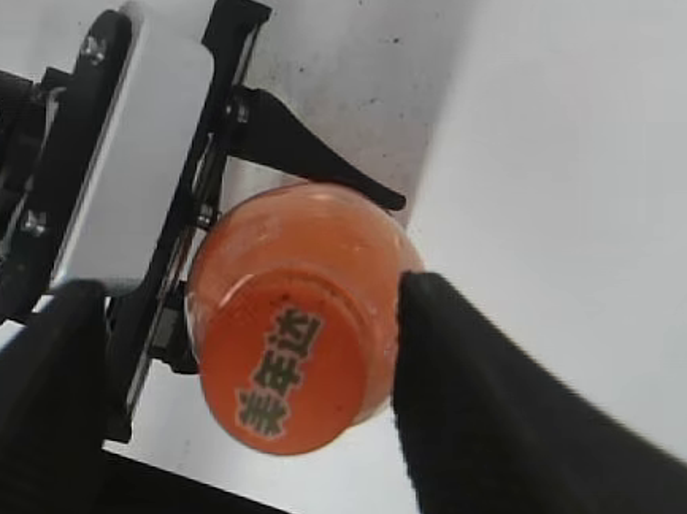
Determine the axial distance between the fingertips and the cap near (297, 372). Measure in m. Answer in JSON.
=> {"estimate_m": 0.025}
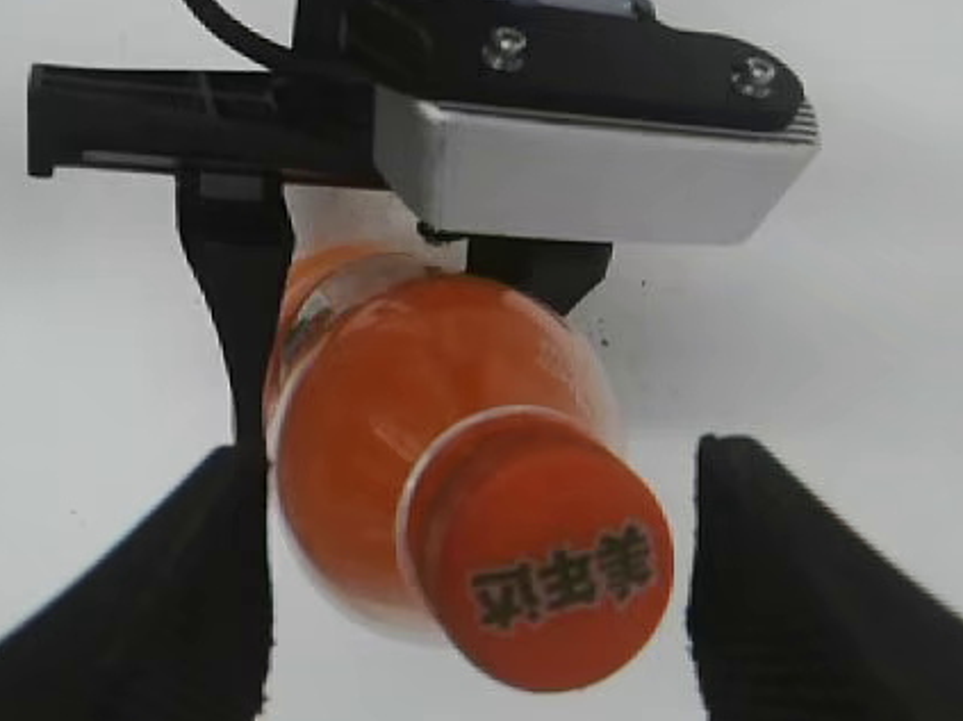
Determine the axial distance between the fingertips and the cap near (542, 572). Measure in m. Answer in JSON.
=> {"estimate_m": 0.025}
